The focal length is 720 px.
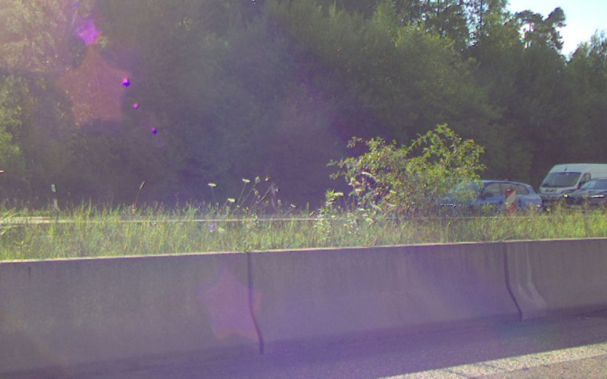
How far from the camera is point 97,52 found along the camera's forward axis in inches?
1209

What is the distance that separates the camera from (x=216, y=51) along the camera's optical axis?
36272 millimetres

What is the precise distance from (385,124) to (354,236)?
28985 millimetres

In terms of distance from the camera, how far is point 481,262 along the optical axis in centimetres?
843

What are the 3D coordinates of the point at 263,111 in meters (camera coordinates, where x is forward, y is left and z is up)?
(31.80, 1.84, 3.33)

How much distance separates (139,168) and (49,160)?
13.6 ft

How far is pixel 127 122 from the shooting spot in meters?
31.0

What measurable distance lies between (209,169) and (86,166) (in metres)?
5.91

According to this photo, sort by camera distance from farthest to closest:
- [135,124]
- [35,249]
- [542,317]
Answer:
[135,124] → [542,317] → [35,249]

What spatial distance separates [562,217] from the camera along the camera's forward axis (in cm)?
1020

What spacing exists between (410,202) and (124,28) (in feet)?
79.5

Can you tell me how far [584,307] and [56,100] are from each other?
23.4 meters

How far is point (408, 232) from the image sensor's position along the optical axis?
28.0ft

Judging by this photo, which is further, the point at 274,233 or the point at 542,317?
the point at 542,317

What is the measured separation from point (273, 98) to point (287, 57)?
1992 millimetres

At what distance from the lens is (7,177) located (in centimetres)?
2595

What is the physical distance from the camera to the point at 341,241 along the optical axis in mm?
7599

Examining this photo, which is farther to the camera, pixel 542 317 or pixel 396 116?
pixel 396 116

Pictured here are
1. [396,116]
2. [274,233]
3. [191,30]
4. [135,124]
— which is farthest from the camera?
[396,116]

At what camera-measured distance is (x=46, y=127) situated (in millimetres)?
27065

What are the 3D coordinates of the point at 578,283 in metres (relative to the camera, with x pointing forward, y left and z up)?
(9.39, -3.27, -1.09)

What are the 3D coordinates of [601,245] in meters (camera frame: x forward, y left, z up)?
(9.92, -3.72, -0.68)

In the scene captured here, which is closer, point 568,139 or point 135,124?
point 135,124
